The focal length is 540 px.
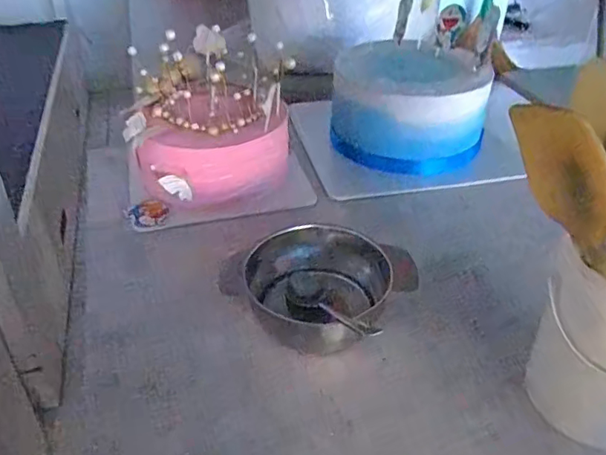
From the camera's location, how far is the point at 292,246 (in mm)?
518

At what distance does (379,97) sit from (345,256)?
259 mm

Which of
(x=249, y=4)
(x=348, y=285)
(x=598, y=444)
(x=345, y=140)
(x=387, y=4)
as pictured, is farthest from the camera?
(x=249, y=4)

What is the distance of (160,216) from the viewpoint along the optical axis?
0.602 meters

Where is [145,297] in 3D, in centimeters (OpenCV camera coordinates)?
(-19.5, 8.7, 66.3)

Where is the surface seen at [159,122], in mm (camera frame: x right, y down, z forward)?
(-159, -116, 593)

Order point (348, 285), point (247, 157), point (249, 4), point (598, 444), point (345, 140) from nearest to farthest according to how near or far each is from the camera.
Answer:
point (598, 444) < point (348, 285) < point (247, 157) < point (345, 140) < point (249, 4)

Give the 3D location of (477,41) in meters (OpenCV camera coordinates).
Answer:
(0.219, -0.234, 0.673)

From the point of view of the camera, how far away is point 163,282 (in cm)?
65.5

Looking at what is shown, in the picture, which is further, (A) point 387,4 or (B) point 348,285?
(A) point 387,4

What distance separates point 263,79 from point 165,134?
0.131 metres

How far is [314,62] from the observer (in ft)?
3.252

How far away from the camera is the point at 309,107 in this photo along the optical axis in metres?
0.838

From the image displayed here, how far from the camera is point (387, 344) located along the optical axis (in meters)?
0.441

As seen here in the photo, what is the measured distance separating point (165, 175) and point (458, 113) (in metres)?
0.374

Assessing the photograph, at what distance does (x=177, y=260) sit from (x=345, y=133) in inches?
10.98

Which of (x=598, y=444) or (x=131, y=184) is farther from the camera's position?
(x=131, y=184)

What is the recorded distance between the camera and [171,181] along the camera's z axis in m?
0.581

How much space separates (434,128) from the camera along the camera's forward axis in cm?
69.4

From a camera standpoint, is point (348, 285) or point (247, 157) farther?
point (247, 157)

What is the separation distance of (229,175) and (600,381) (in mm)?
393

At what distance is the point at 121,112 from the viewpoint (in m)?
0.603

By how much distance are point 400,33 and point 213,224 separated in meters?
0.383
